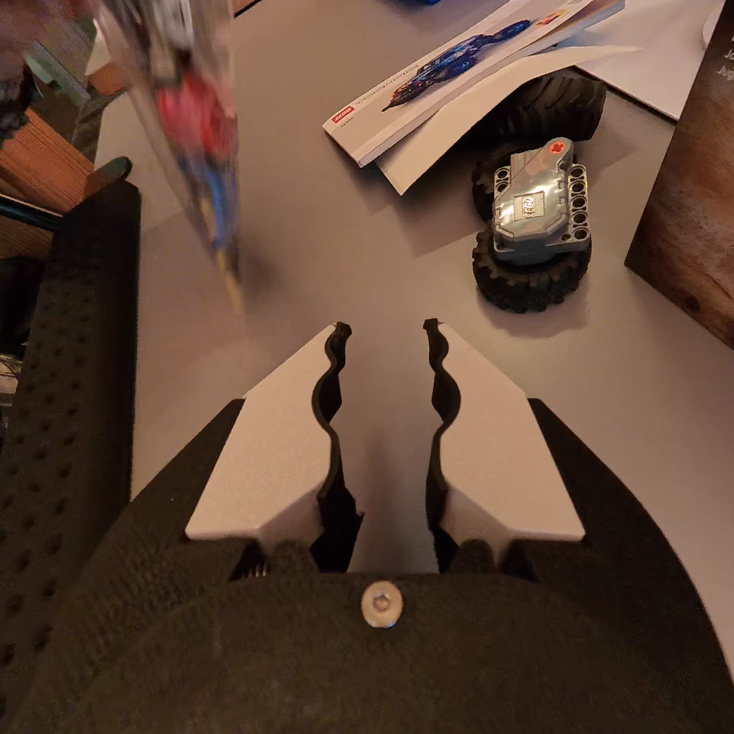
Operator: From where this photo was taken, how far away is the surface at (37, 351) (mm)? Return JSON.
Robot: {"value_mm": 300}
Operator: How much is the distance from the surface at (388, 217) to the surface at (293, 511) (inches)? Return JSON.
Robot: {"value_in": 8.8}
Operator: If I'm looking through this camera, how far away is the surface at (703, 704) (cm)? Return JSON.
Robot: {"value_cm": 4.2}
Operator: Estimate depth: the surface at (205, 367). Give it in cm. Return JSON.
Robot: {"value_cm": 25.1}
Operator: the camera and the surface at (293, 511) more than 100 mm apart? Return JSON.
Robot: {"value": false}
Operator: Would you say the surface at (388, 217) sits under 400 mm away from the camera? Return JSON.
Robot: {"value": true}
